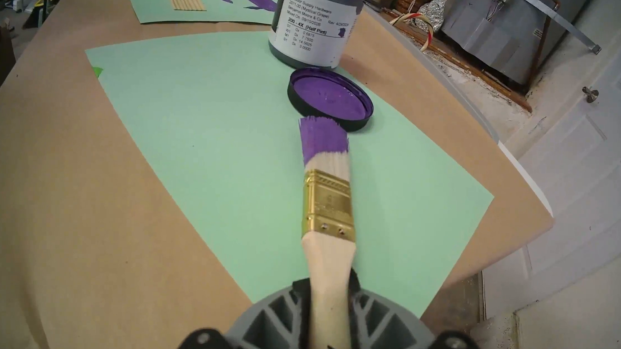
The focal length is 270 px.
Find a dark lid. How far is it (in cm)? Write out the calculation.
Pixel: (318, 92)
Endpoints: (289, 82), (372, 113)
Size in the image = sqrt((372 - 289)^2 + (113 - 82)^2) = 89 px
Real size: about 7.2 cm
Distance from the camera = focal length * real size / size in the image = 270 * 7.2 / 89 = 21.8 cm
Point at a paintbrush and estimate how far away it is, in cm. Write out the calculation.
Pixel: (327, 222)
Endpoints: (308, 265), (351, 264)
Size in the image = sqrt((351 - 308)^2 + (265 - 264)^2) = 43 px
Real size: about 2.0 cm
Distance from the camera = focal length * real size / size in the image = 270 * 2.0 / 43 = 12.6 cm
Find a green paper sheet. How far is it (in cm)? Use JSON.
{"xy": [218, 136], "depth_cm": 15.9}
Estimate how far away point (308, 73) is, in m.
0.227
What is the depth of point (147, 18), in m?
0.209
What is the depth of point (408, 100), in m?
0.287
